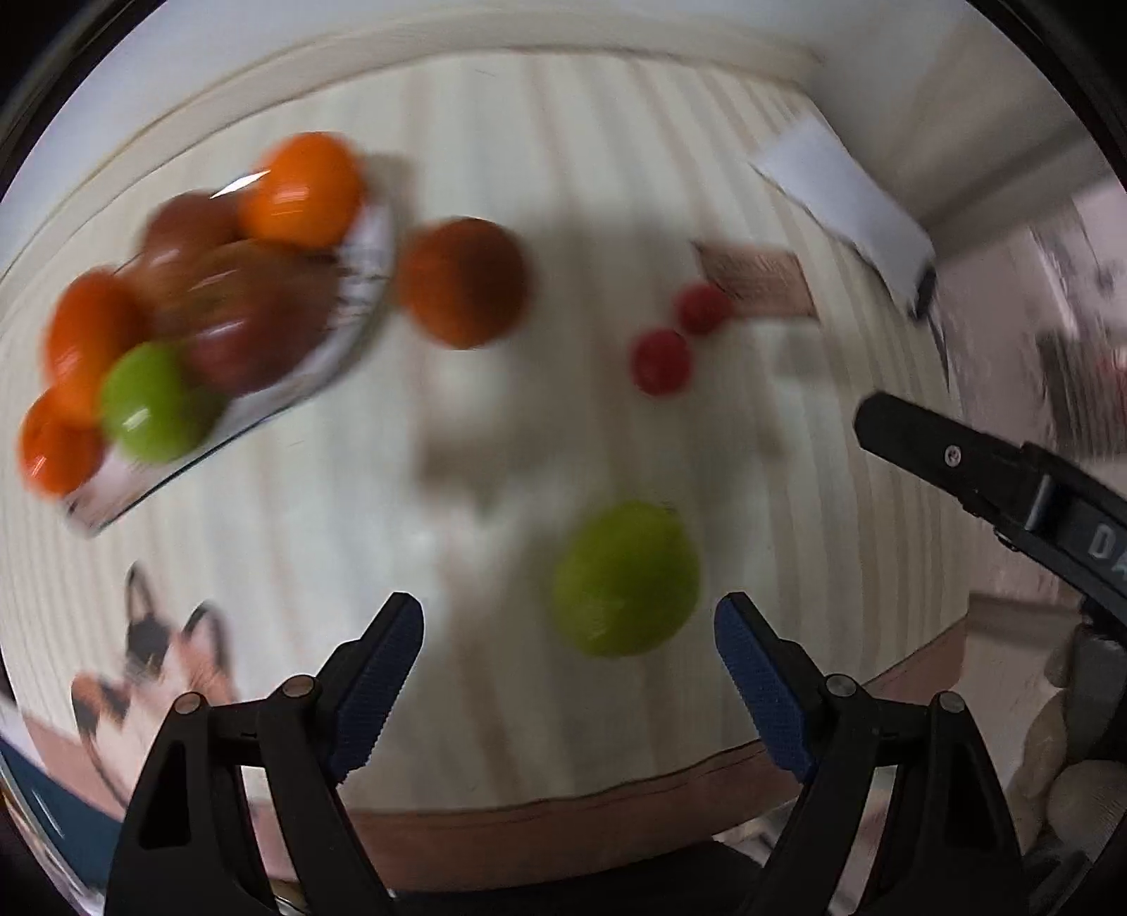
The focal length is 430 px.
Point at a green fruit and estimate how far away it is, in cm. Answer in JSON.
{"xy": [626, 577], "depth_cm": 14.3}
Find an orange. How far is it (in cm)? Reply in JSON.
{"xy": [461, 282], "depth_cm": 14.1}
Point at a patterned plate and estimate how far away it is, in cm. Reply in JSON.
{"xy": [353, 309], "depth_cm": 15.8}
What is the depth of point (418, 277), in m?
0.140
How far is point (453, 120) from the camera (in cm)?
19.2
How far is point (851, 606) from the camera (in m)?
0.205
